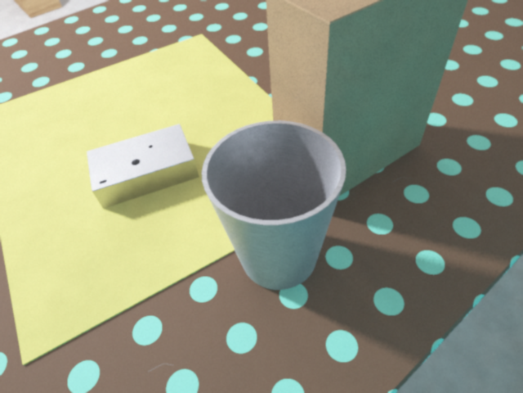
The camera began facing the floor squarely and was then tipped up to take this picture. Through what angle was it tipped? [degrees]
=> 40
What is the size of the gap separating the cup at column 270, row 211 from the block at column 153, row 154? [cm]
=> 8.9
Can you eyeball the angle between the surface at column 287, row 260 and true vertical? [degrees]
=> 7
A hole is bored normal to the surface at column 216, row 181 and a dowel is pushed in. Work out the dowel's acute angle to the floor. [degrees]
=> 8
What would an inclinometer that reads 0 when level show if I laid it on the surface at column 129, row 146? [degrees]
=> 0
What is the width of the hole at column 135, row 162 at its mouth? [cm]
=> 0.9
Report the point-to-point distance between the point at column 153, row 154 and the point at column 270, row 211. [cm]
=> 13.8
